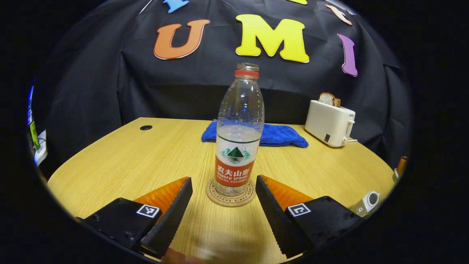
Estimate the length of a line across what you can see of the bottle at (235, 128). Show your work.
True size ≈ 5.3 cm
Edges: (216, 125), (261, 134)
Size in pixels = √((261 - 216)² + (134 - 125)²) = 46 px
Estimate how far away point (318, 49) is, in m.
0.384
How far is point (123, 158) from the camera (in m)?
0.236
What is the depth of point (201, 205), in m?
0.152
